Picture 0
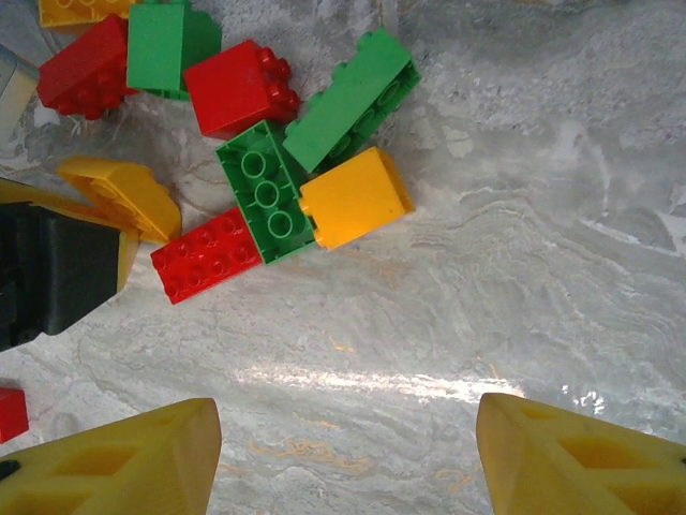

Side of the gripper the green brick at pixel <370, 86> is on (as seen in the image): right
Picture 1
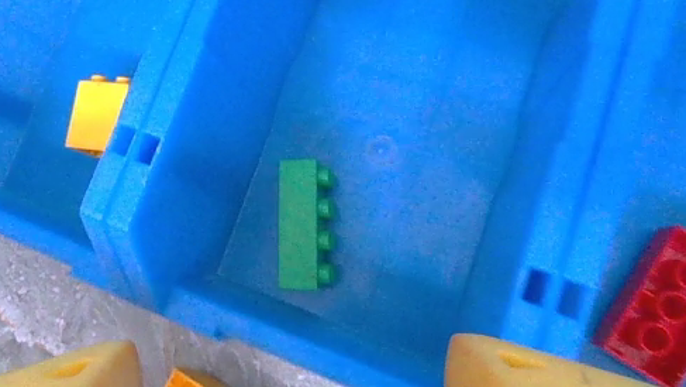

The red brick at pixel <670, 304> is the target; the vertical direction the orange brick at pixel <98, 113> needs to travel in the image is down.
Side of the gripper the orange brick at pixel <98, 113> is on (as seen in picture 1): left
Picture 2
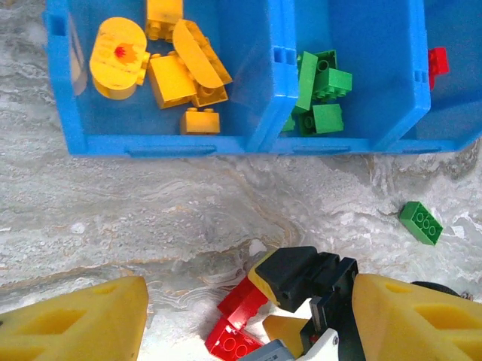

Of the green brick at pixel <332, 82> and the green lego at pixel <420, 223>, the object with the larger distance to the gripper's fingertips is the green lego.
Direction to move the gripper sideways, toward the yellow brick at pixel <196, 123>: left.
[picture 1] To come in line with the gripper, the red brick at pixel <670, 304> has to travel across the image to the left.
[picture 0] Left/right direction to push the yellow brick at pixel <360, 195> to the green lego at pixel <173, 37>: left.
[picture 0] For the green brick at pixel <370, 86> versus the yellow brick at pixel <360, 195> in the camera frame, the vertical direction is up.
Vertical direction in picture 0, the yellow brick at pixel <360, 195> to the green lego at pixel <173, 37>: up.
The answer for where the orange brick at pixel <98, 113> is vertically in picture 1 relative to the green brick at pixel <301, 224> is up.
